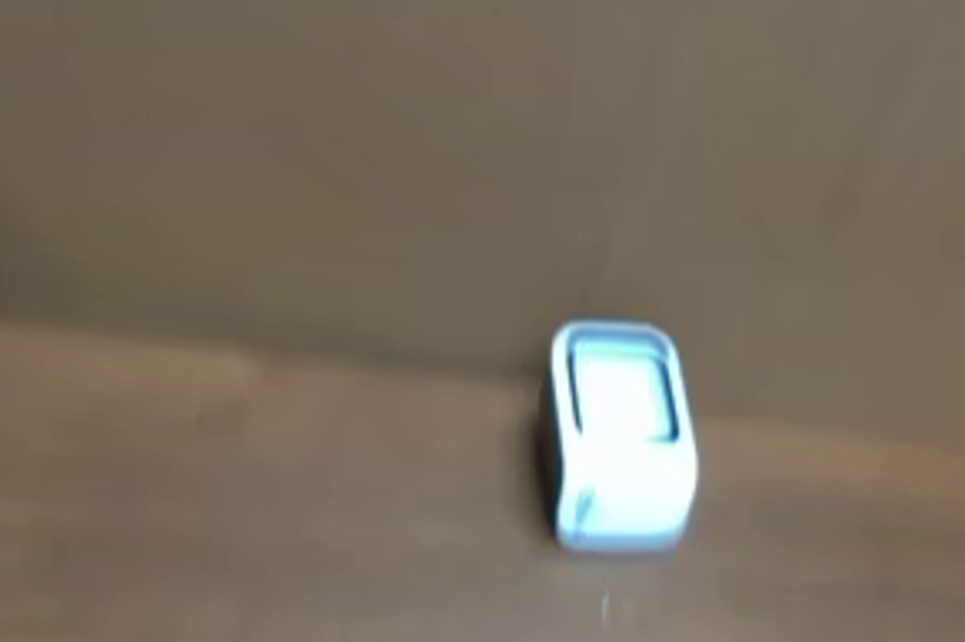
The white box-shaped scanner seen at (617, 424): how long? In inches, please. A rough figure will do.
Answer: 6 inches
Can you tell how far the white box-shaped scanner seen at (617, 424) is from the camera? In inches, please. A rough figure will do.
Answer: 26 inches
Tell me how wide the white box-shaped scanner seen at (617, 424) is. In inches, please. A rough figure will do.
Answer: 4 inches
